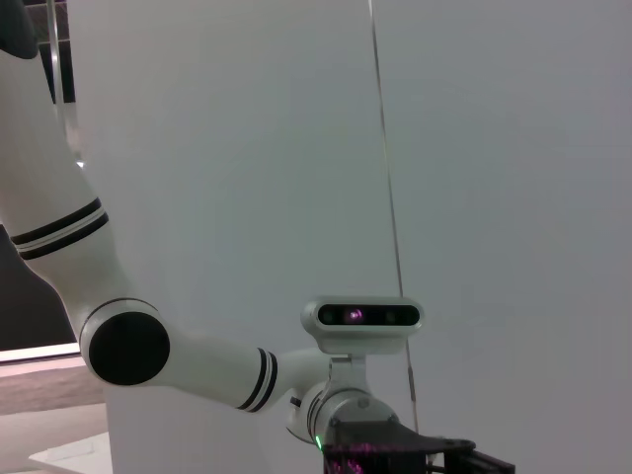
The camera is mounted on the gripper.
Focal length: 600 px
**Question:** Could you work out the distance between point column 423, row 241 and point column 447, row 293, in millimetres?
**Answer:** Around 79 mm, point to point.

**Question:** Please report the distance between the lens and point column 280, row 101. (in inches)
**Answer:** Looks like 32.3 in.

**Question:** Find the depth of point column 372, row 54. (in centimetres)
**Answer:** About 81.6 cm.

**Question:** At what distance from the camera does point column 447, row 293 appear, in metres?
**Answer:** I'd say 0.816 m.

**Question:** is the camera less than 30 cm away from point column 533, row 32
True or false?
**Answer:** false

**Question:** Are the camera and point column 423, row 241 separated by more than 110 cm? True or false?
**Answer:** false

